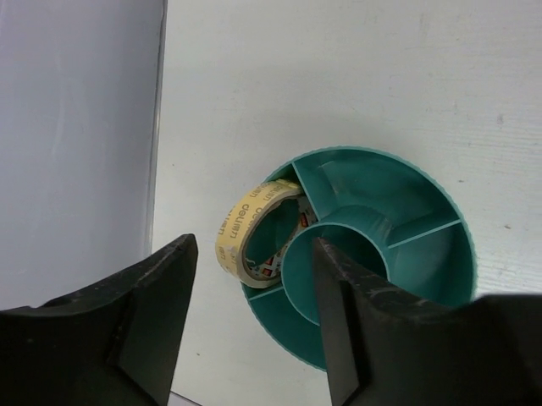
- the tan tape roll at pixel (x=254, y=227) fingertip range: 50 millimeters
